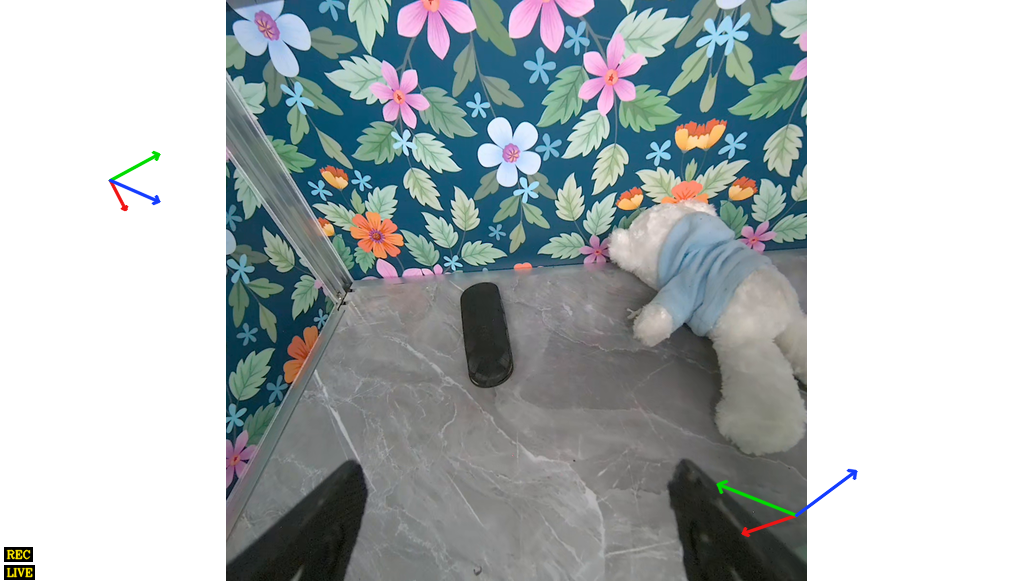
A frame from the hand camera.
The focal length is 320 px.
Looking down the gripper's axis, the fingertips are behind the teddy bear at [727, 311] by 9.5 inches.
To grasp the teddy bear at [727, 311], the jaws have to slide right.
